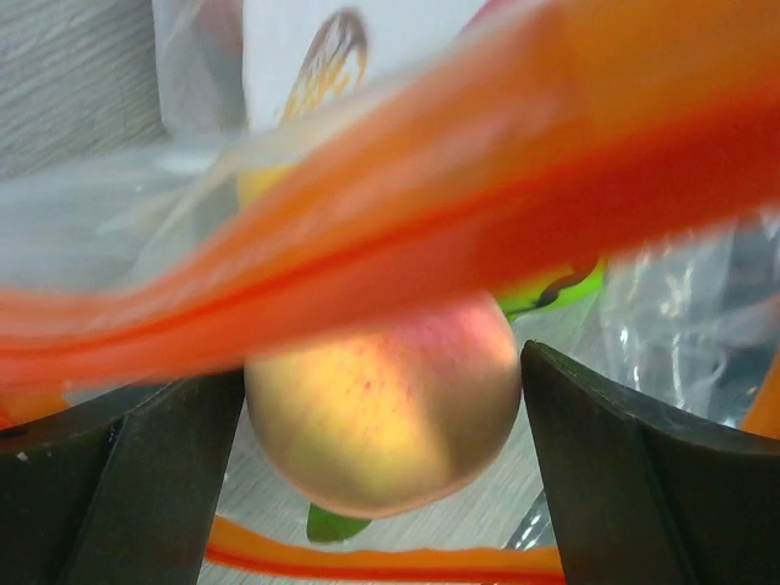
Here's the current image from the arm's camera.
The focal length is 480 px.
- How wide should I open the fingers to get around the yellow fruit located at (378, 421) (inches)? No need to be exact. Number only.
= 2
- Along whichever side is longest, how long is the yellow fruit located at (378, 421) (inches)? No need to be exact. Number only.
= 3
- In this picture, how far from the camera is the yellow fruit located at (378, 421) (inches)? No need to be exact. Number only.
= 4
